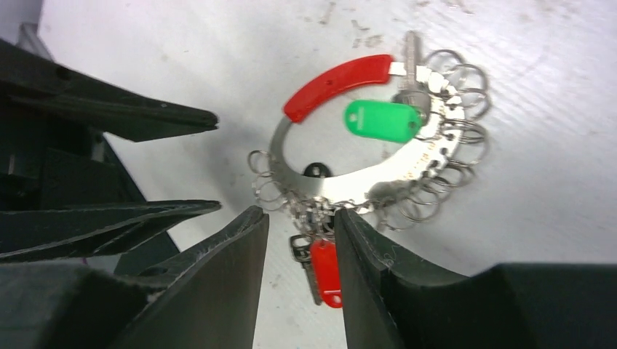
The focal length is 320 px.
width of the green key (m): 0.02
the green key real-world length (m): 0.05
